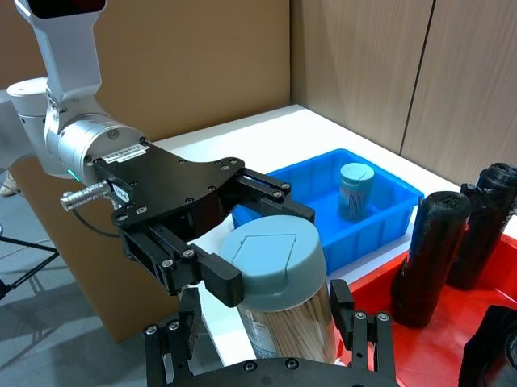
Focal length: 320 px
Q: 3 inches wide hole, the lid near (277, 253) pass or not
a. No
b. Yes
A: b. Yes
Q: closest to cam between the blue box near (347, 239) and the lid near (277, 253)?
a. the lid
b. the blue box
A: a. the lid
